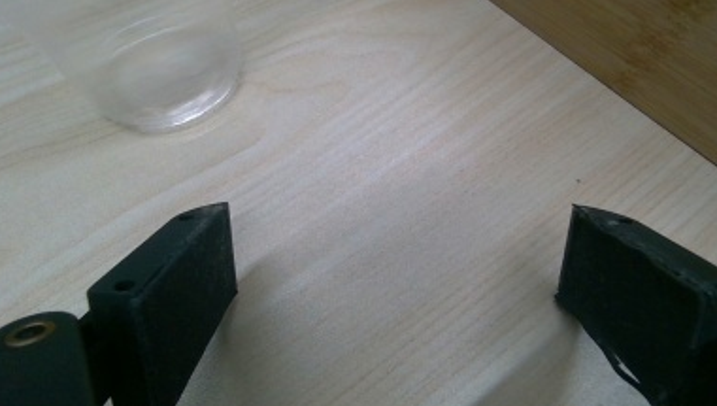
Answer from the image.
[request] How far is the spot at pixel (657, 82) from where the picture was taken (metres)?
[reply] 0.119 metres
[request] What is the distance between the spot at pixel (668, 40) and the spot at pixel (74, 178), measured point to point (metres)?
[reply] 0.172 metres
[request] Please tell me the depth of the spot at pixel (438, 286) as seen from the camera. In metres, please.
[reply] 0.102 metres
